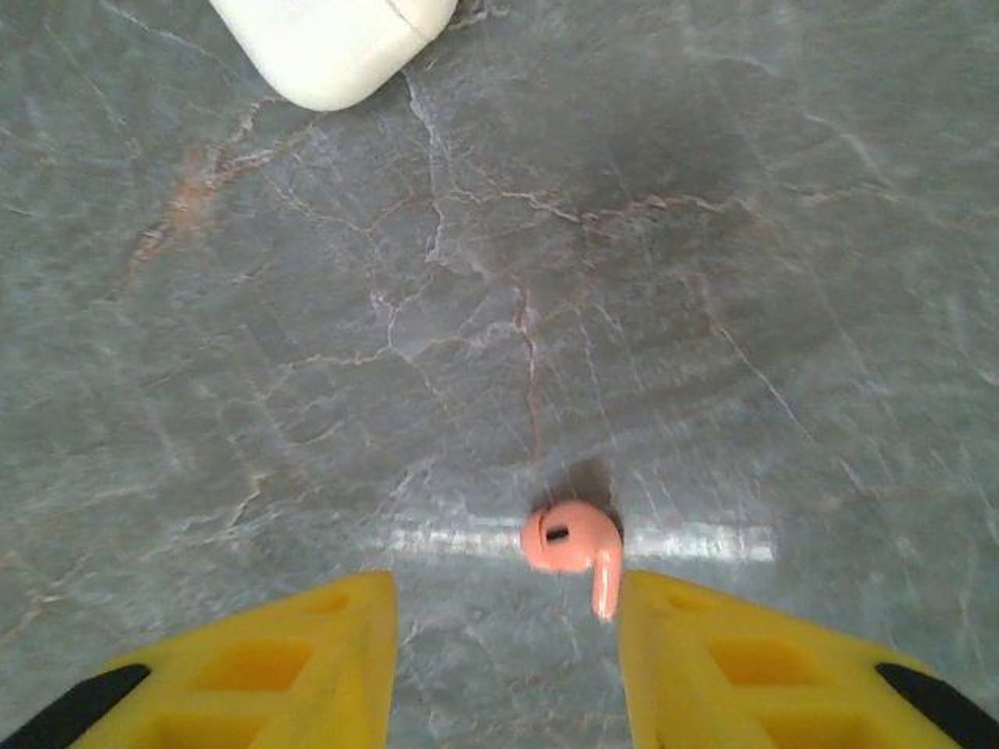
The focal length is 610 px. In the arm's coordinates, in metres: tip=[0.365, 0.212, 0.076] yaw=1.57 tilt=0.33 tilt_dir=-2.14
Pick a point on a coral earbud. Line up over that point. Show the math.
Coral earbud: pixel (570, 537)
Going straight down, the gripper lands at: (568, 462)
Gap right in the image ≈ 0.003 m
Gap up in the image ≈ -0.011 m
Image right, in the arm's axes = (cos(yaw), sin(yaw)) = (cos(1.57), sin(1.57)) = (0.001, 1.000)
Image up, in the arm's axes = (-sin(yaw), cos(yaw)) = (-1.000, 0.001)
Move = gap right × image right + gap up × image up = 0.003 × (0.001, 1.000) + (-0.011) × (-1.000, 0.001) = (0.011, 0.003) m
Target = tip + move = (0.365, 0.212) + (0.011, 0.003) = (0.376, 0.215) m
Length of the move = √(0.011² + 0.003²) = 0.011 m
Lined up before moving (within 0.02 m)? 0.011 < 0.02, so yes
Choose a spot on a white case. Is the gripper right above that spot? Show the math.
White case: pixel (328, 53)
Going straight down, the gripper lands at: (568, 462)
Gap right in the image ≈ -0.042 m
Gap up in the image ≈ 0.084 m
Image right, in the arm's axes = (cos(yaw), sin(yaw)) = (cos(1.57), sin(1.57)) = (0.001, 1.000)
Image up, in the arm's axes = (-sin(yaw), cos(yaw)) = (-1.000, 0.001)
Move = gap right × image right + gap up × image up = -0.042 × (0.001, 1.000) + 0.084 × (-1.000, 0.001) = (-0.084, -0.042) m
Target = tip + move = (0.365, 0.212) + (-0.084, -0.042) = (0.281, 0.170) m
Length of the move = √((-0.084)² + (-0.042)²) = 0.094 m
Lined up (within 0.02 m)? 0.094 ≥ 0.02, so no
